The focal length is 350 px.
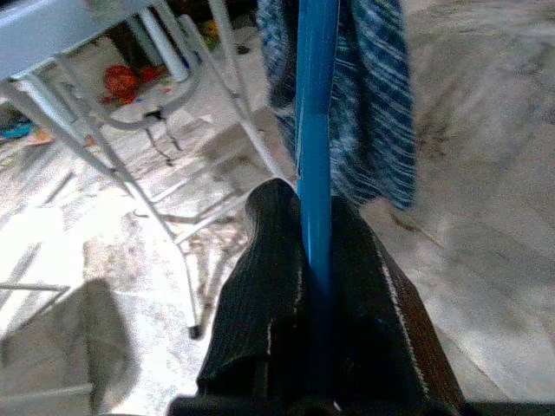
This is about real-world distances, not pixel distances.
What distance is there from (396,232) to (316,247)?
85.5 centimetres

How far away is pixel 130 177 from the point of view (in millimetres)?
881

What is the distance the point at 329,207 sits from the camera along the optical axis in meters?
0.072

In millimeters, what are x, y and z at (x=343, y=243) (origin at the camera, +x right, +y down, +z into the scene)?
(13, 8, 70)

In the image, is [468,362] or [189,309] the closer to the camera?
[468,362]

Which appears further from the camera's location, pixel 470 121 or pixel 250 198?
pixel 470 121

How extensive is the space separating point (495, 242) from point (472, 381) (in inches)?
12.29

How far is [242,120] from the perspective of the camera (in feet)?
3.065

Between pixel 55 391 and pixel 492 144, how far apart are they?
1.249m

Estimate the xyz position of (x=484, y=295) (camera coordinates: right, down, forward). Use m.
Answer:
(0.428, 0.188, 0.724)

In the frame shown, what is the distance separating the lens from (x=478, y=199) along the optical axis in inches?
33.95

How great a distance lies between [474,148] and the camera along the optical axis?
95.5 centimetres

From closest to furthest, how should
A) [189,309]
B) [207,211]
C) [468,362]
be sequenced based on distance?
[468,362] → [189,309] → [207,211]

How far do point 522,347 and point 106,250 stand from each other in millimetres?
1178

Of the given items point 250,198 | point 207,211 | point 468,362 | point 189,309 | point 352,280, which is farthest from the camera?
point 207,211

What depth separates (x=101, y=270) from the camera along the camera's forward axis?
1143 millimetres

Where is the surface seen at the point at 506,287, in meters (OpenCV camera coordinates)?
(0.471, 0.171, 0.720)

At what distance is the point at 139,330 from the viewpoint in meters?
0.942

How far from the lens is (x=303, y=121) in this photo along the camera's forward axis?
0.087 m

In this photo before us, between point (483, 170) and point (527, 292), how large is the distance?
33.6cm

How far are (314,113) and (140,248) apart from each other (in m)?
1.166

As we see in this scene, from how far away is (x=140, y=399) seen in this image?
2.693ft

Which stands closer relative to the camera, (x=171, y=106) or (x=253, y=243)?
(x=253, y=243)
